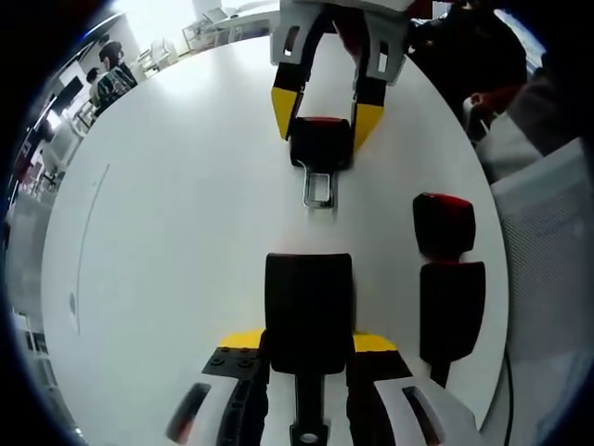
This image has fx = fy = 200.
> Please compare the spot at x=425, y=89 and the spot at x=394, y=242 and say which is nearer to the camera. Reply in plain English.
Looks like the spot at x=394, y=242.
> Is distance camera to the spot at x=371, y=255 smaller than 7.1 centimeters?
Nope
> how far away is the spot at x=311, y=216 from the camera in this shot
Reply in plain English.
Close to 15.5 centimeters.
> Please estimate how far the spot at x=425, y=89 lies from the spot at x=371, y=255. Reply in plain English.
Just about 30.8 centimeters.
